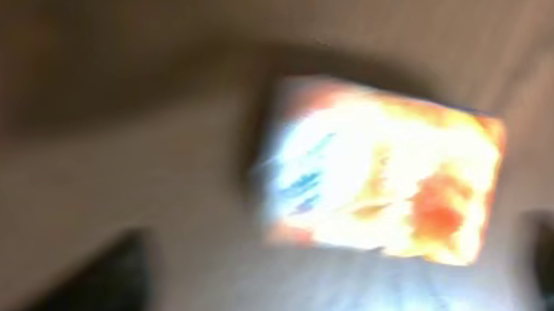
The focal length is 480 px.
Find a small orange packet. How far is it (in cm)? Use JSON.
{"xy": [378, 166], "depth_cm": 15.8}
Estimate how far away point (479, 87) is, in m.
0.197
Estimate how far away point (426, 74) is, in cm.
19.1
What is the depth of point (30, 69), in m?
0.154
